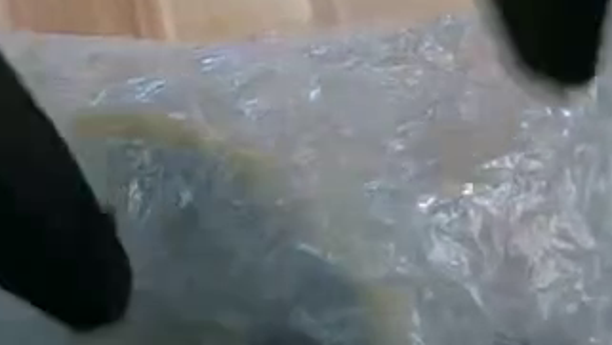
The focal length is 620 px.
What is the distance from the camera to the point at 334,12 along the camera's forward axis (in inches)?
7.52

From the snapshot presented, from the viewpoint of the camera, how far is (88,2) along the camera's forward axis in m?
0.214

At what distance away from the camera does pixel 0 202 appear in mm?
46

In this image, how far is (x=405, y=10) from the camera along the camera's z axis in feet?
0.608

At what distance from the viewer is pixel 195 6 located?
204mm

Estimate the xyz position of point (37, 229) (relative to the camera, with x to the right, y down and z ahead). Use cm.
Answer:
(-2.1, 0.5, 4.9)

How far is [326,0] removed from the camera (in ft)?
0.632

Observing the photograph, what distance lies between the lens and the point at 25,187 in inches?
1.97

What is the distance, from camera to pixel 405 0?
0.611 ft

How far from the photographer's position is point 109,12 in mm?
211
